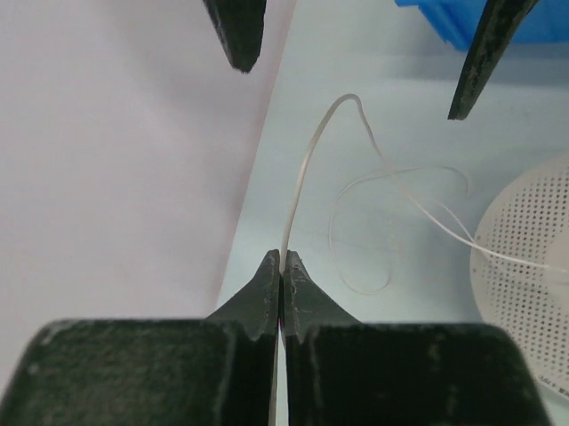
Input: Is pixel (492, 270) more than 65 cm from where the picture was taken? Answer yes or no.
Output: no
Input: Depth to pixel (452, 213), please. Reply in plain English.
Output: 39.4 cm, roughly.
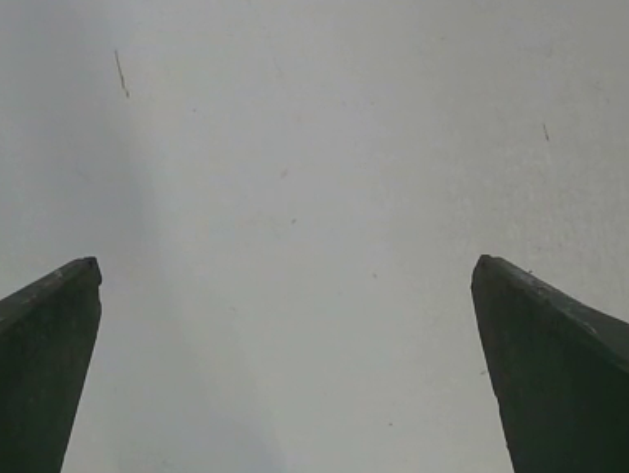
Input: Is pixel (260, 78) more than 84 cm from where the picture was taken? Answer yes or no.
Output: no
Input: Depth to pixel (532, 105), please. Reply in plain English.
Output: 36.3 cm, roughly.
